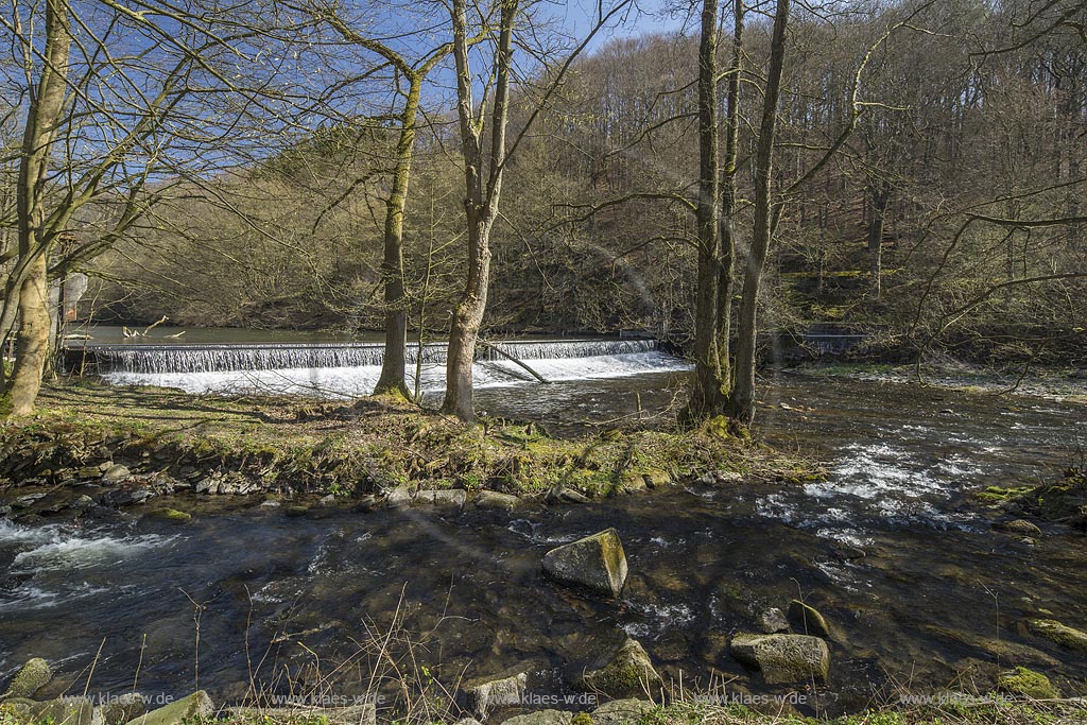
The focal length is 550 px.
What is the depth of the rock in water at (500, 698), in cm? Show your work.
Opposite edges: (469, 705), (526, 685)
Physical size ≈ 33.5 cm
Apparent size = √((526 - 469)² + (705 - 685)²) = 60 px
Depth = focal length × physical size / apparent size = 550 × 33.5 / 60 = 307.1 cm
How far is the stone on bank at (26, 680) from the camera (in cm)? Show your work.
Opposite edges: (0, 698), (44, 659)
Physical size ≈ 33.4 cm
Apparent size = √((44 - 0)² + (698 - 659)²) = 59 px
Depth = focal length × physical size / apparent size = 550 × 33.4 / 59 = 311.4 cm
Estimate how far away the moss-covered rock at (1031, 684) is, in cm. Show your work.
Opposite edges: (996, 678), (1057, 689)
Physical size ≈ 34.5 cm
Apparent size = √((1057 - 996)² + (689 - 678)²) = 62 px
Depth = focal length × physical size / apparent size = 550 × 34.5 / 62 = 306.0 cm
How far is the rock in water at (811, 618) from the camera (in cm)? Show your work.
Opposite edges: (787, 609), (830, 632)
Physical size ≈ 34.0 cm
Apparent size = √((830 - 787)² + (632 - 609)²) = 49 px
Depth = focal length × physical size / apparent size = 550 × 34.0 / 49 = 381.6 cm
